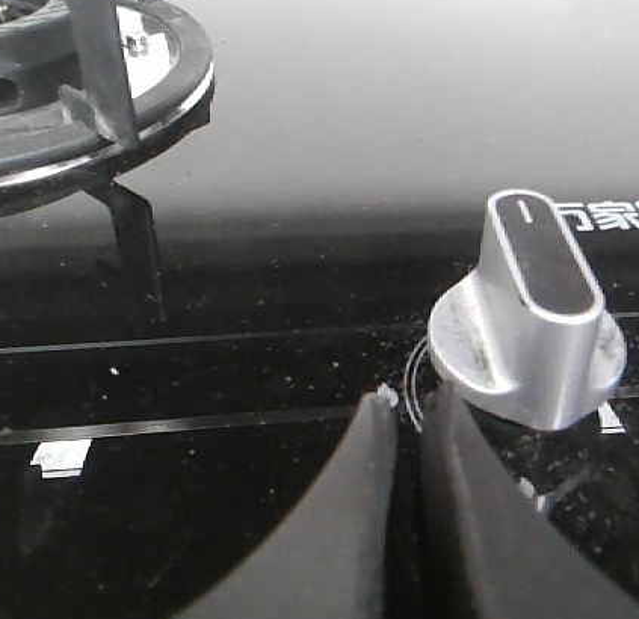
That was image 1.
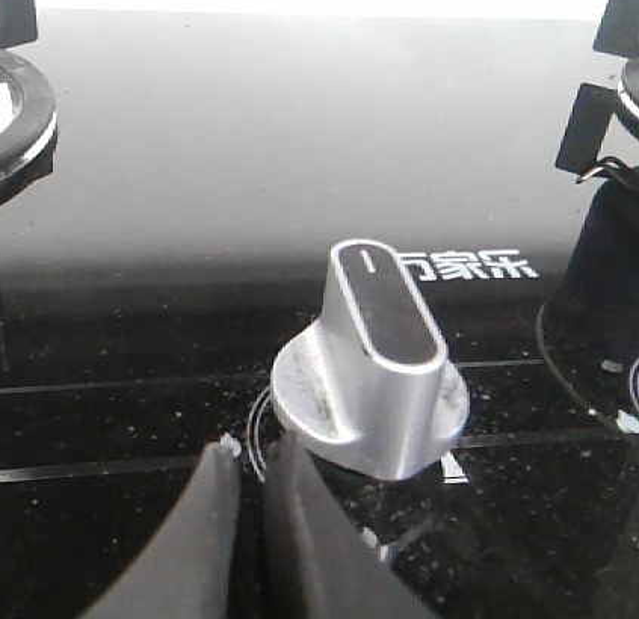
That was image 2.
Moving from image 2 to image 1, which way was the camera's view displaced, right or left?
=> left
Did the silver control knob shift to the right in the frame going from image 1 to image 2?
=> no
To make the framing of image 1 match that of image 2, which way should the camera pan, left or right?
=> right
